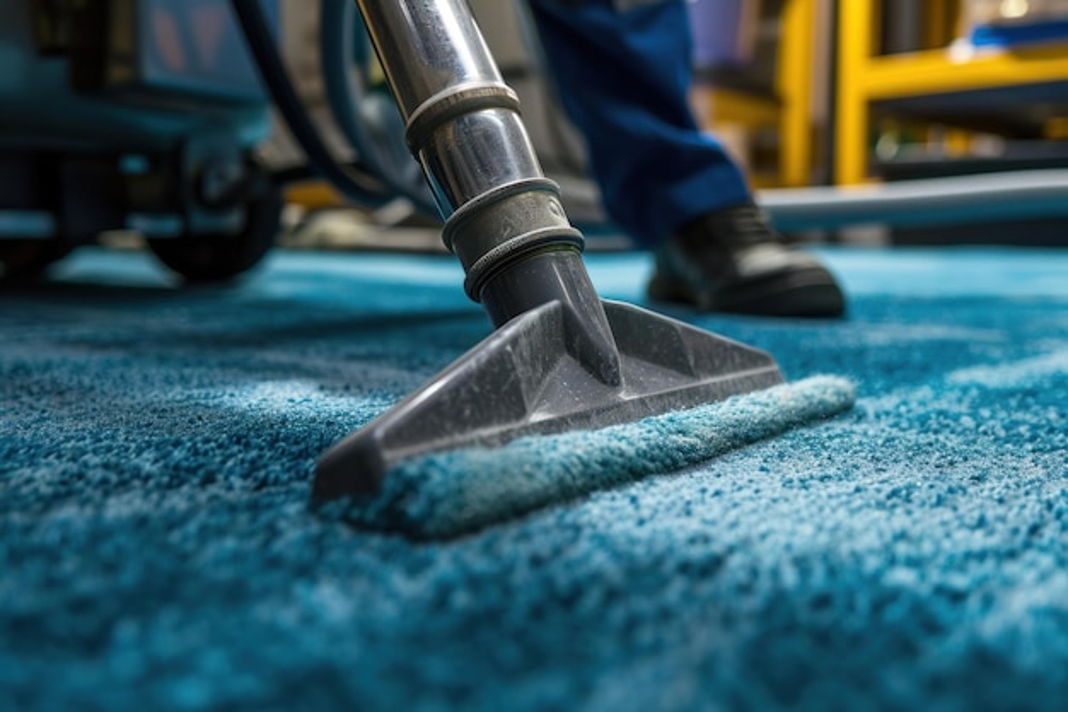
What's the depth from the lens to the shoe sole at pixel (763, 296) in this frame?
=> ~1.46m
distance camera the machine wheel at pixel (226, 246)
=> ~1.96m
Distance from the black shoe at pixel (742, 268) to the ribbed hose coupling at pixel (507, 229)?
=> ~0.66m
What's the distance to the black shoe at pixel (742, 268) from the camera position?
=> ~1.47m
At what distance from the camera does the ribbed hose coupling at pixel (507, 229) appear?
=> ~0.85m
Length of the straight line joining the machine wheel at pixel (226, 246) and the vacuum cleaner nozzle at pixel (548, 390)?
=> ~1.22m
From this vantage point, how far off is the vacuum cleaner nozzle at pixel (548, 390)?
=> ~0.83m
